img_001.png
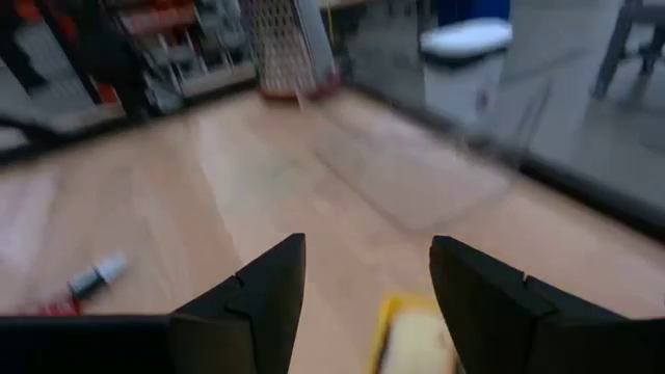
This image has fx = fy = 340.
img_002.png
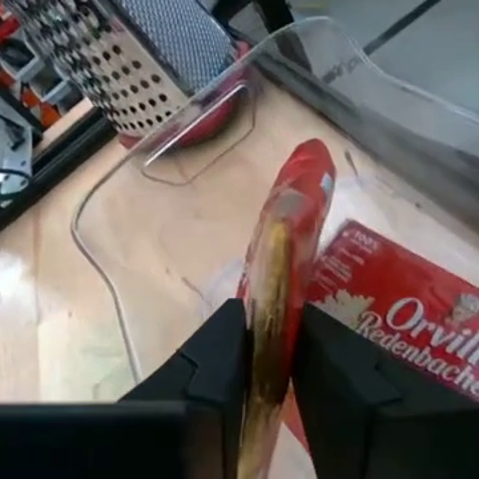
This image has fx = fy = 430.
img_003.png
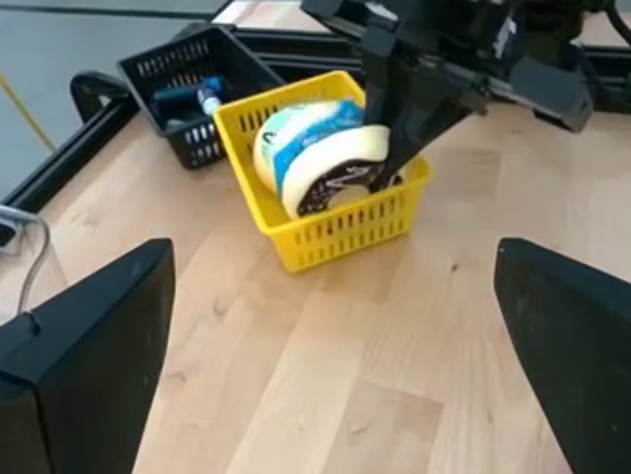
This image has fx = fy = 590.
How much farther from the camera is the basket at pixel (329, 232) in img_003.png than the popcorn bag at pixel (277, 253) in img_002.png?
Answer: 0.278 m.
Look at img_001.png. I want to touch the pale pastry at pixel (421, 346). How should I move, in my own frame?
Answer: Right 0.038 m; down 0.093 m; forward 0.049 m.
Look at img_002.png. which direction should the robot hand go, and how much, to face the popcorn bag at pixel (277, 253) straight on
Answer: Right 0.001 m; up 0.023 m.
